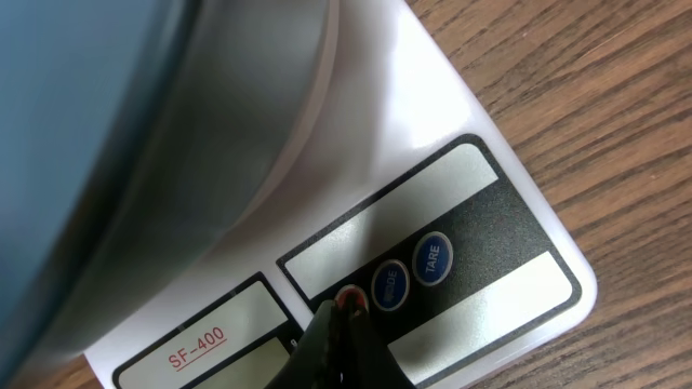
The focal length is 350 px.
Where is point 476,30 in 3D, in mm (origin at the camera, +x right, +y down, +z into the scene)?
(42, -54, 114)

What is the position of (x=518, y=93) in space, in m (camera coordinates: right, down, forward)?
(0.054, -0.032, 0.111)

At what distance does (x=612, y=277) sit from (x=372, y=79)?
9.4cm

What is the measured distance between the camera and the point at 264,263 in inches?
4.15

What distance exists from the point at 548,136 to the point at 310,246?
81mm

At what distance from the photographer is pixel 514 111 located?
0.11 m

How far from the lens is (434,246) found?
0.10m

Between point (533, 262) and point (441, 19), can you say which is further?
point (441, 19)

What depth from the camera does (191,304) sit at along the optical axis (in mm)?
110

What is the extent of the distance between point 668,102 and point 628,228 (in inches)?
1.53

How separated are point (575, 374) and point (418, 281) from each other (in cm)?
6.0

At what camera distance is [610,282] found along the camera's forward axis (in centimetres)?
10.6

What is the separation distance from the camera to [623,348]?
0.10 meters

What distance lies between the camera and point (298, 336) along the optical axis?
106mm

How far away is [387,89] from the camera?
97 mm

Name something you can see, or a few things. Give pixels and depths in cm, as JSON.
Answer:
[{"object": "red button", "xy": [350, 296], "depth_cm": 10.3}]
